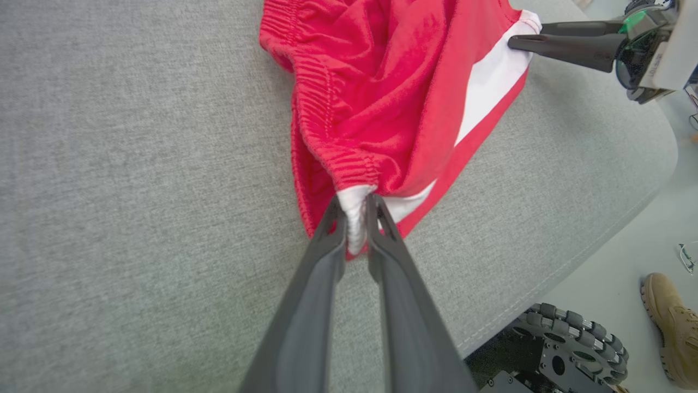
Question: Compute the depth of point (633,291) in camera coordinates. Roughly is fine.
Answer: 30 in

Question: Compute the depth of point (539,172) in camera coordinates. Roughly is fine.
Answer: 8 in

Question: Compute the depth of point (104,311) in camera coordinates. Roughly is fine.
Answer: 4 in

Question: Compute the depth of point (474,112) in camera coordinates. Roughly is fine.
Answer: 7 in

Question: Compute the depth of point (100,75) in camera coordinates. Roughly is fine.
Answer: 5 in

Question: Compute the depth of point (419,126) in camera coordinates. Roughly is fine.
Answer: 5 in

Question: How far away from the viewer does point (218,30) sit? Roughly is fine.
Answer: 6 in

